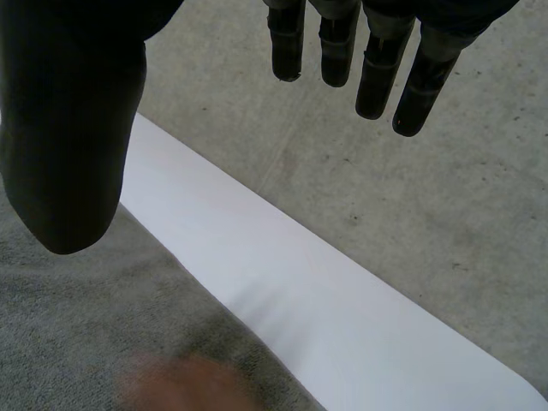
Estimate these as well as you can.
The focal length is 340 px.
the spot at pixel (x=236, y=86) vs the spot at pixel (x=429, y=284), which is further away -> The more distant is the spot at pixel (x=236, y=86).
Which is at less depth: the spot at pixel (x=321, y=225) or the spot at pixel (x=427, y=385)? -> Closer: the spot at pixel (x=427, y=385)
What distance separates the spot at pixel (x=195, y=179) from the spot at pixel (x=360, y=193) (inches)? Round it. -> Estimated: 13 inches.
